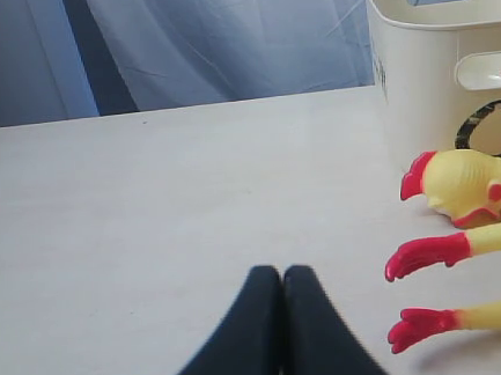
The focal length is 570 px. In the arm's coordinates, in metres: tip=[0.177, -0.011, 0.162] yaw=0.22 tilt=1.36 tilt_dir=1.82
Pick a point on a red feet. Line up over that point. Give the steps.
Red feet: pixel (429, 249)
Where the gripper would land: below the picture
Error right in the picture ≈ 0.066 m
Error up in the picture ≈ 0.143 m
Picture right, in the arm's axes = (cos(yaw), sin(yaw)) = (cos(0.22), sin(0.22)) = (0.976, 0.218)
Picture up, in the arm's axes = (-sin(yaw), cos(yaw)) = (-0.218, 0.976)
Move = error right · picture right + error up · picture up = 0.066 · (0.976, 0.218) + 0.143 · (-0.218, 0.976) = (0.033, 0.154) m
Target = tip + move = (0.177, -0.011) + (0.033, 0.154) = (0.210, 0.143) m
Length of the move = √(0.033² + 0.154²) = 0.157 m
Lined up already (within 0.02 m)? 0.157 ≥ 0.02, so no
